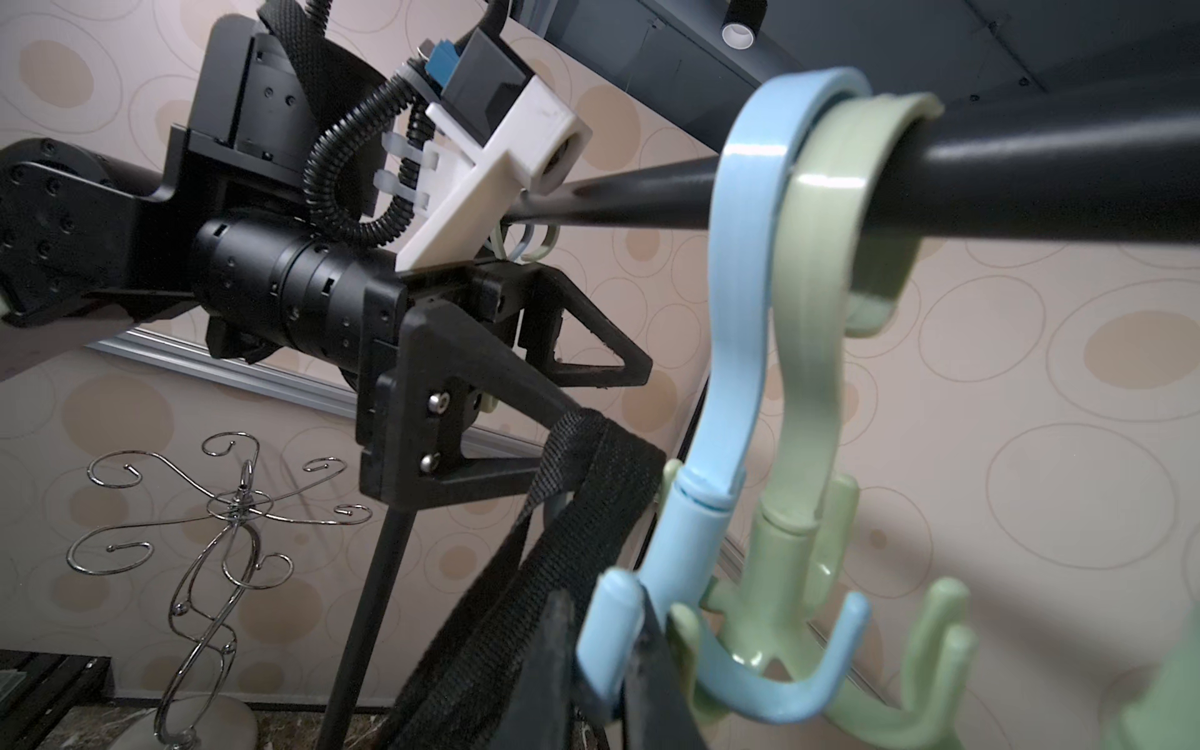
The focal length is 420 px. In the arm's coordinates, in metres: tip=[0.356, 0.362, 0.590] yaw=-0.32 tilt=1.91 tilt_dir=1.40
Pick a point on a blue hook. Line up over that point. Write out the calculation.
Blue hook: pixel (739, 324)
Going straight down, the gripper lands at: (600, 611)
Error right in the image ≈ -0.002 m
Error up in the image ≈ -0.017 m, ignoring height (the point only appears above the landing spot because of the viewpoint)
Image right, in the arm's axes = (cos(yaw), sin(yaw)) = (cos(-0.32), sin(-0.32)) = (0.949, -0.315)
Image up, in the arm's axes = (-sin(yaw), cos(yaw)) = (0.315, 0.949)
Move = error right * image right + error up * image up = -0.002 * (0.949, -0.315) + (-0.017) * (0.315, 0.949) = (-0.007, -0.016) m
Target = tip + move = (0.356, 0.362) + (-0.007, -0.016) = (0.349, 0.346) m
Distance to move = sqrt((-0.007)^2 + (-0.016)^2) = 0.017 m
Lined up before the move (within 0.02 m)? 0.017 < 0.02, so yes
